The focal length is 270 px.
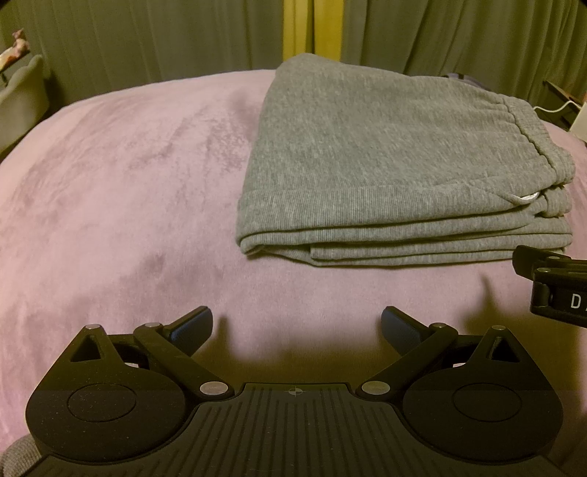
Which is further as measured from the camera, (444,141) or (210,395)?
(444,141)

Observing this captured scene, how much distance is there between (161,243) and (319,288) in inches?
5.16

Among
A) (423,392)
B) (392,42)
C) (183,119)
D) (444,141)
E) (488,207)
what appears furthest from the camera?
(392,42)

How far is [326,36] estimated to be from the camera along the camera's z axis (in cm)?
84.0

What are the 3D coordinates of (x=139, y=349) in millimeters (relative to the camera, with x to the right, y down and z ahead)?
(-55, 36, 80)

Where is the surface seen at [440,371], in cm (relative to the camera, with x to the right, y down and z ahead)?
(3.8, 3.3, 6.1)

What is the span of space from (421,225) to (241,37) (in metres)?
1.136

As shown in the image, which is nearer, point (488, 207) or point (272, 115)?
point (488, 207)

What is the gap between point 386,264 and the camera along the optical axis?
7.67 inches

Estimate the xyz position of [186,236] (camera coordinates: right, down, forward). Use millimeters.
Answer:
(-89, -9, 211)

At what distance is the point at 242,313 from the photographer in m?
0.179

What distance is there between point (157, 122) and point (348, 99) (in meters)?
0.256

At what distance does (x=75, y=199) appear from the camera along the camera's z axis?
9.70 inches

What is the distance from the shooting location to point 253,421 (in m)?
0.049

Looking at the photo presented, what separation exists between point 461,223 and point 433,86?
0.600 ft

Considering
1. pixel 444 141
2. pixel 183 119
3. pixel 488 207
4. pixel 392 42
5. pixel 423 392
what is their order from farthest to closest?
pixel 392 42
pixel 183 119
pixel 444 141
pixel 488 207
pixel 423 392

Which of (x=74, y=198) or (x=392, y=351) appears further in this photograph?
(x=74, y=198)

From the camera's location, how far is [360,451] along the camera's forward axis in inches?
1.61

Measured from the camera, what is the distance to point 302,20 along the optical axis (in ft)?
2.575

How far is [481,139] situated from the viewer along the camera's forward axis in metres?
0.203

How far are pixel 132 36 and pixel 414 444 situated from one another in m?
1.469

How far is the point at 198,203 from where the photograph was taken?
23.0 cm

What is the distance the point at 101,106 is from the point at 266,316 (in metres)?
0.525
